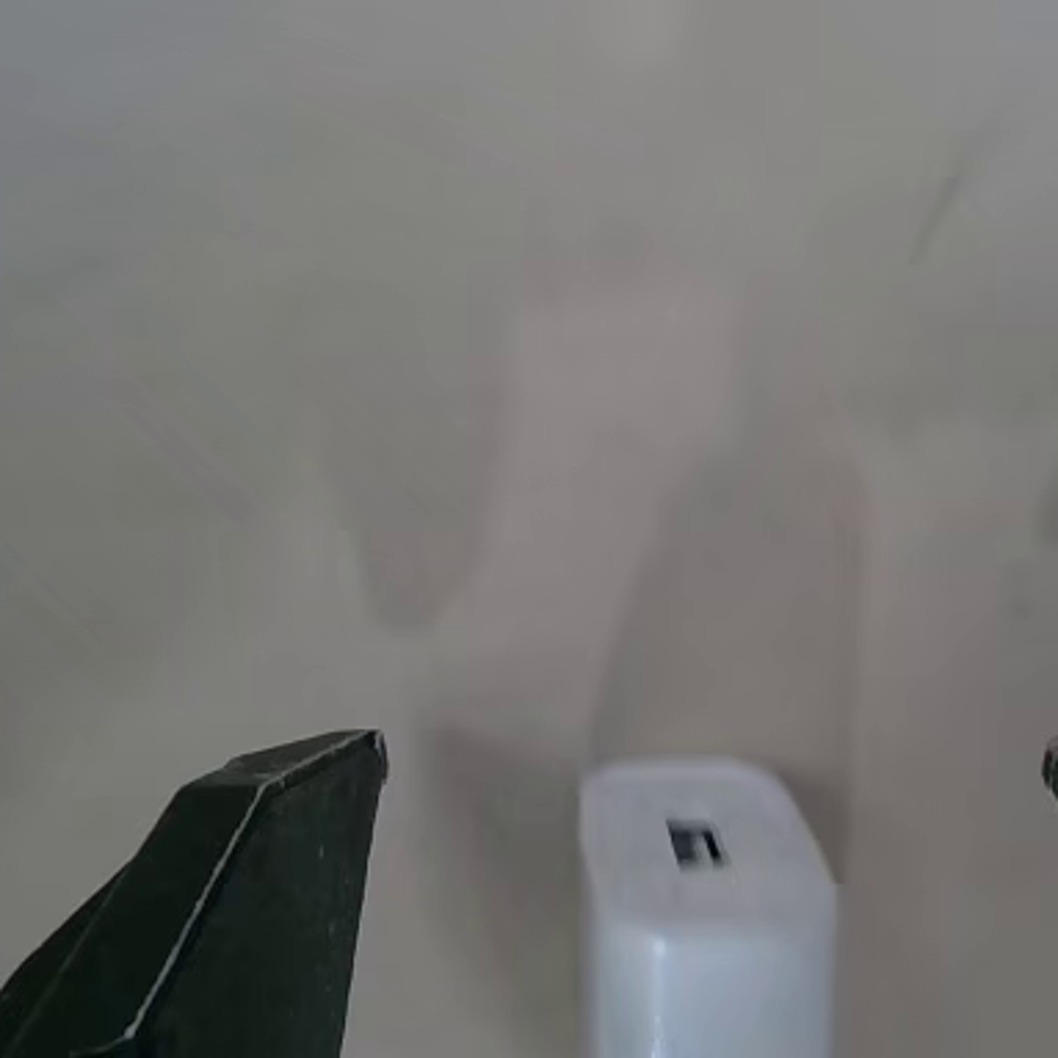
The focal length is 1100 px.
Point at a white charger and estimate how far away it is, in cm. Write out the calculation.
Location: (708, 912)
Opposite edges: (590, 1028), (830, 1020)
Size in pixels = sqrt((830 - 590)^2 + (1028 - 1020)^2) = 240 px
Real size: about 2.3 cm
Depth = focal length * real size / size in pixels = 1100 * 2.3 / 240 = 10.5 cm
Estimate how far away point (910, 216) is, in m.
0.109
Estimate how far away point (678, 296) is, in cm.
10.8
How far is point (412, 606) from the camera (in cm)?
11.5
